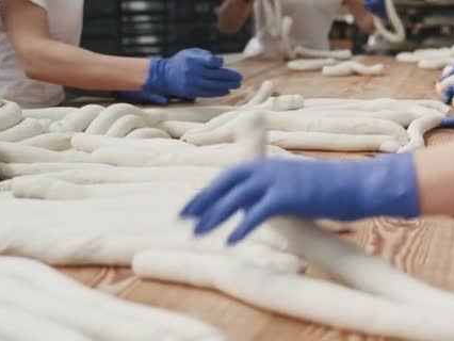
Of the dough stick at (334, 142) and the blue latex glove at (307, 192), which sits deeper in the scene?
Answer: The dough stick
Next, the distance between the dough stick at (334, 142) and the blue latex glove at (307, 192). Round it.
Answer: About 63 cm
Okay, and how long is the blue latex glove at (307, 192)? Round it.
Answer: About 24 cm
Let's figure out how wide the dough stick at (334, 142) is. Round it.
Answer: About 3 cm
